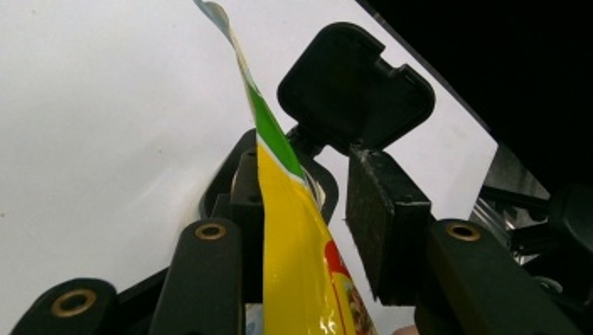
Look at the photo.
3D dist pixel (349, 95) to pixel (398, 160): 0.199 metres
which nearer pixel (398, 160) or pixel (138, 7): Pixel (138, 7)
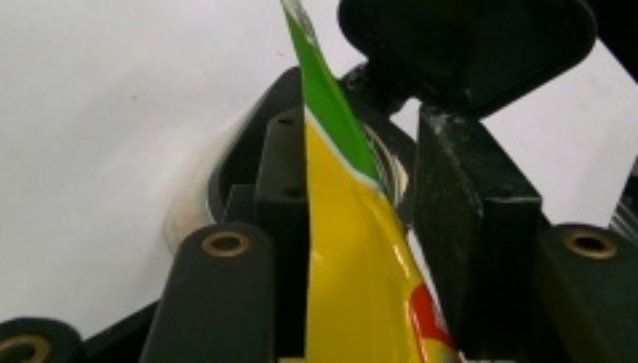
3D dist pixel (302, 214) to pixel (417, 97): 0.158 metres
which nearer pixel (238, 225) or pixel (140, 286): Pixel (238, 225)
